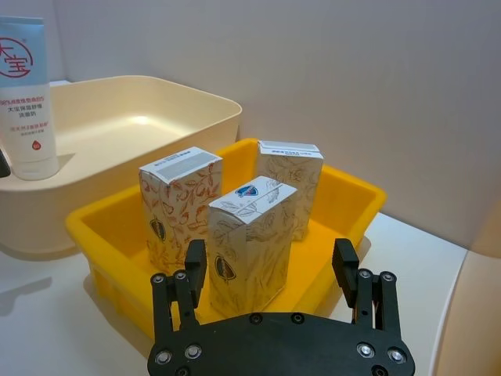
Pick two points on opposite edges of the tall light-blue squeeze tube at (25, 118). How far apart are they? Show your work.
Actual size ≈ 17.7 cm
Opposite edges: (15, 16), (32, 180)
Size in pixels = √((32 - 15)² + (180 - 16)²) = 165 px
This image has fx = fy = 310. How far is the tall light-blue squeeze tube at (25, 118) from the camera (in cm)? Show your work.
Depth = focal length · actual size / size in pixels = 310 · 17.7 / 165 = 33.3 cm
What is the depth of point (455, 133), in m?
0.337
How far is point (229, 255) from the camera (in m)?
0.210
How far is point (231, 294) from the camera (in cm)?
22.6
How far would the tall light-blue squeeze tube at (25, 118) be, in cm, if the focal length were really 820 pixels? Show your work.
Depth = focal length · actual size / size in pixels = 820 · 17.7 / 165 = 88.0 cm
